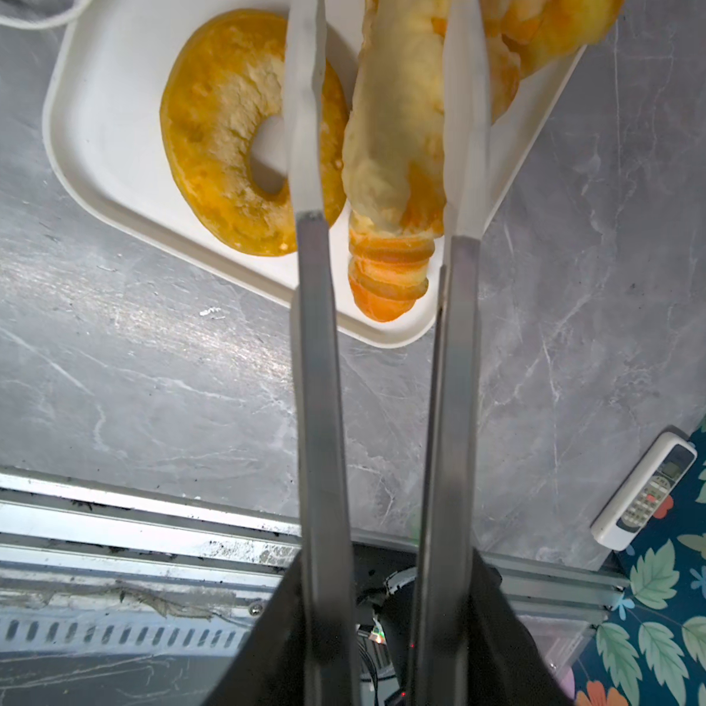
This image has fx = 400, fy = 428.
[request] tcp to the remote control along the approach axis, how far
I need it in cm. Number only.
[reply] 23.7
[request] I need to know which of the white tray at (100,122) and the pale croissant is closer to the gripper fingertips.
[reply] pale croissant
[request] Which way, and how far, should the hand shift sideways to be centered on the remote control (cm)? Number only. Positive means left.
[reply] -27.0
